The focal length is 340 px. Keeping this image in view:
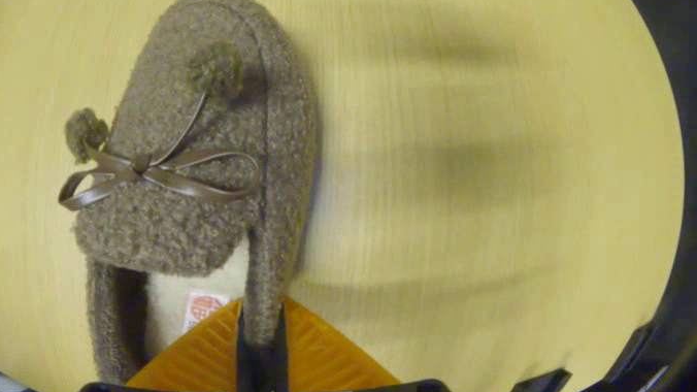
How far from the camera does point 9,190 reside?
154 millimetres

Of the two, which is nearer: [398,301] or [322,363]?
[322,363]

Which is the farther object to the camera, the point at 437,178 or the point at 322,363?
the point at 437,178

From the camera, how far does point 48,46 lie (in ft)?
0.523

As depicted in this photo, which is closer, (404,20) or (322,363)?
(322,363)

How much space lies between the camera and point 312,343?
4.29 inches

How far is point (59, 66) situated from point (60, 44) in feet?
0.081

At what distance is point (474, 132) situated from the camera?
18.8 cm

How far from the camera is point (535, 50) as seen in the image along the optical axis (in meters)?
0.196

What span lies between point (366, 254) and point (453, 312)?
0.228ft

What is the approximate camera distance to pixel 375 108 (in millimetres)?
183

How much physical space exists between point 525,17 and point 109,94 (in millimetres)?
305

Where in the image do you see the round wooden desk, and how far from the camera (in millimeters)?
[476,132], 189 millimeters

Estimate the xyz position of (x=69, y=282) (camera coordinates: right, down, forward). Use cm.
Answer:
(-17.8, 7.2, 16.1)

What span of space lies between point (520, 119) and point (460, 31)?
0.244 ft

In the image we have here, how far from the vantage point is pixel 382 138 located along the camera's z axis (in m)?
0.182

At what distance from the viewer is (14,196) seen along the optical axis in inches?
6.09

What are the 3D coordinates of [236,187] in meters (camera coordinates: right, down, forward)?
(-0.038, -0.003, 0.111)
